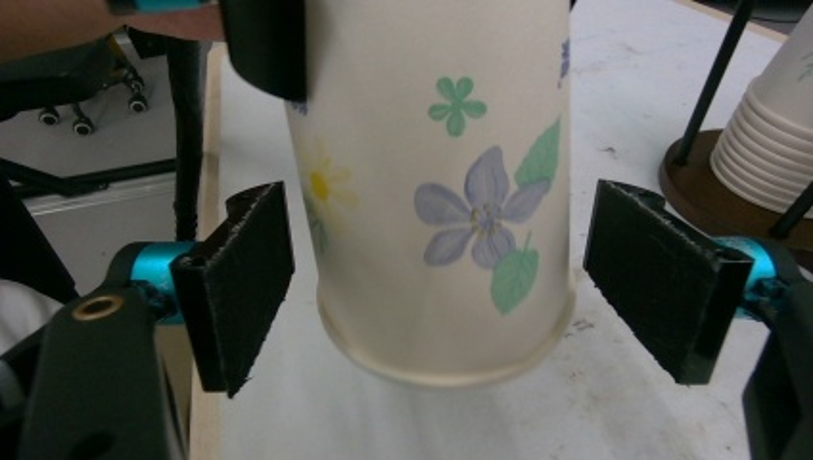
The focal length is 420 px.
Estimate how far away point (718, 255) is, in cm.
7.2
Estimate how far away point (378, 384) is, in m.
0.176
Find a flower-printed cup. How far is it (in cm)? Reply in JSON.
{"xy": [441, 183], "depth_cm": 8.4}
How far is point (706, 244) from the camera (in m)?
0.076
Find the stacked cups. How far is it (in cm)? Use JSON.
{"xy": [767, 144], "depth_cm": 20.7}
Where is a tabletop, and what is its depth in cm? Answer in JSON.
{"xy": [624, 96], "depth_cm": 33.2}
